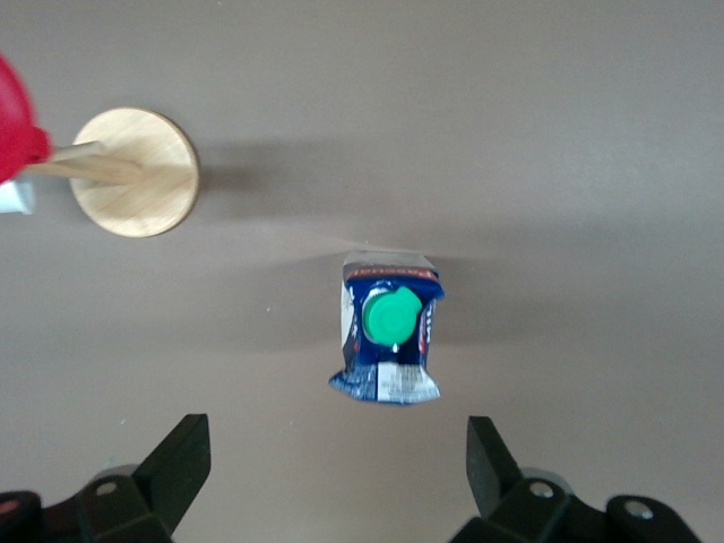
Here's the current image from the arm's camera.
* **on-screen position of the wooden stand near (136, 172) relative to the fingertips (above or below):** above
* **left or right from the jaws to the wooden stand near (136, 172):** left
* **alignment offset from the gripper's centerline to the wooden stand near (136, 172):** left 21cm, up 14cm
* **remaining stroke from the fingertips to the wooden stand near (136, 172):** 27cm
